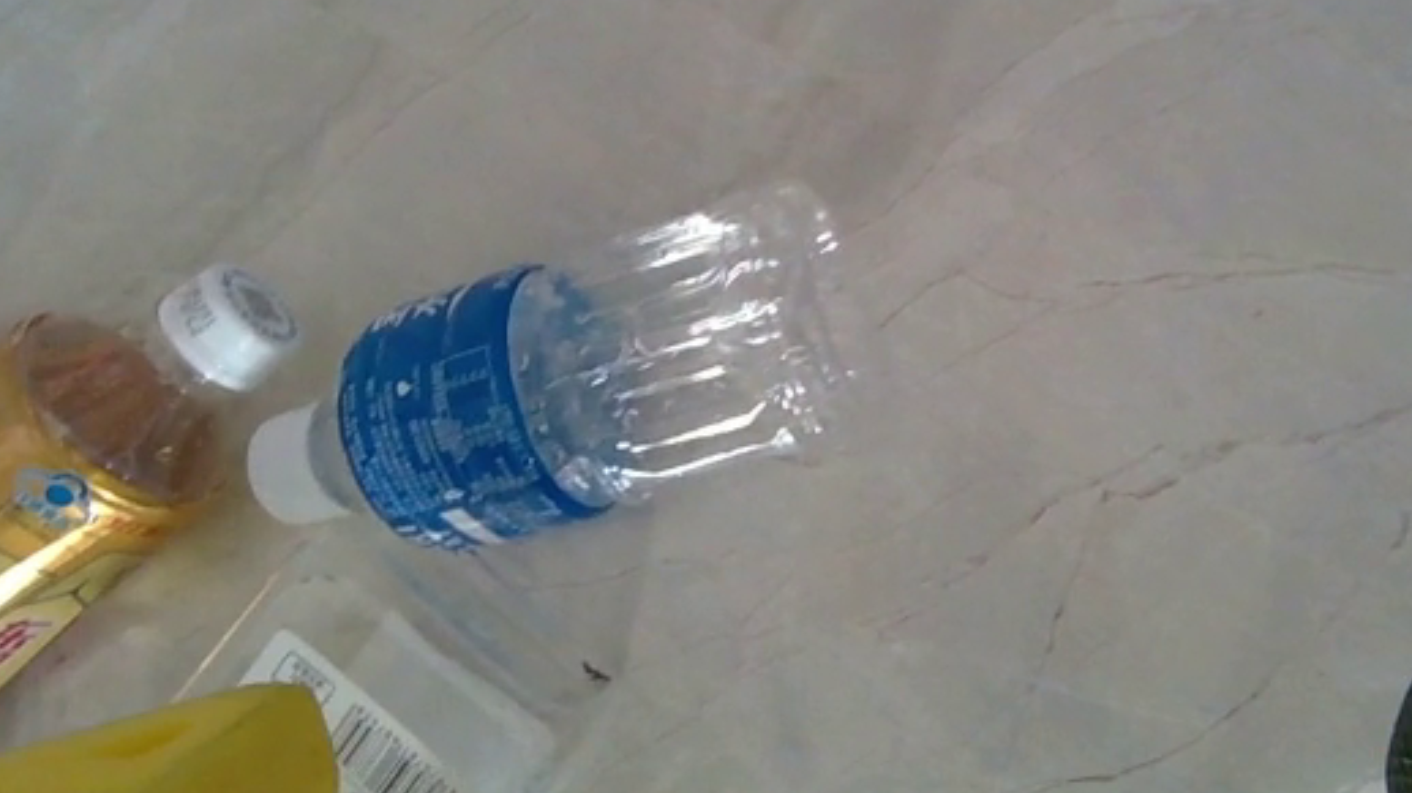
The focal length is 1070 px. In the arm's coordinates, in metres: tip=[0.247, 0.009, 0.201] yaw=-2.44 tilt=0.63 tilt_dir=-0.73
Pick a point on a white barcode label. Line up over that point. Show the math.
White barcode label: pixel (399, 783)
Spot straight below the gripper: (932, 580)
Offset right in the picture: about -0.136 m
Offset up in the picture: about -0.048 m
Picture right, in the arm's axes = (cos(yaw), sin(yaw)) = (cos(-2.44), sin(-2.44)) = (-0.764, -0.645)
Picture up, in the arm's axes = (-sin(yaw), cos(yaw)) = (0.645, -0.764)
Move = offset right * picture right + offset up * picture up = -0.136 * (-0.764, -0.645) + (-0.048) * (0.645, -0.764) = (0.073, 0.124) m
New position = tip + move = (0.247, 0.009) + (0.073, 0.124) = (0.320, 0.133) m
Length of the move = sqrt(0.073^2 + 0.124^2) = 0.144 m
Lined up already (within 0.02 m)? 0.144 >= 0.02, so no
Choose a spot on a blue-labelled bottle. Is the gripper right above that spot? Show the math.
Blue-labelled bottle: pixel (508, 407)
Spot straight below the gripper: (932, 580)
Offset right in the picture: about -0.090 m
Offset up in the picture: about 0.042 m
Picture right, in the arm's axes = (cos(yaw), sin(yaw)) = (cos(-2.44), sin(-2.44)) = (-0.764, -0.645)
Picture up, in the arm's axes = (-sin(yaw), cos(yaw)) = (0.645, -0.764)
Move = offset right * picture right + offset up * picture up = -0.090 * (-0.764, -0.645) + 0.042 * (0.645, -0.764) = (0.096, 0.026) m
New position = tip + move = (0.247, 0.009) + (0.096, 0.026) = (0.343, 0.035) m
Length of the move = sqrt(0.096^2 + 0.026^2) = 0.099 m
Lined up (within 0.02 m)? 0.099 >= 0.02, so no
